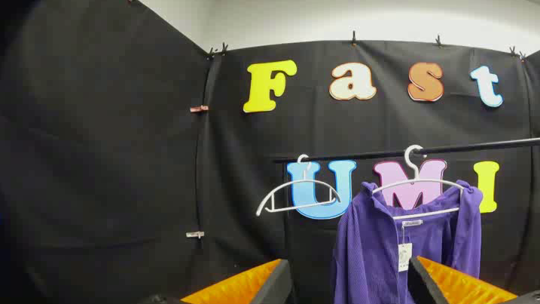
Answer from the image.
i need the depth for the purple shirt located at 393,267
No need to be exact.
around 49 cm

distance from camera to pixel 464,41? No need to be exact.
around 94 cm

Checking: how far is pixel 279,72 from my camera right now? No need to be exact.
around 124 cm

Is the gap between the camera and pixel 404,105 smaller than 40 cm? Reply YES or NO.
NO

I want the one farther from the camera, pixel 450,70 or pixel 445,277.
pixel 450,70

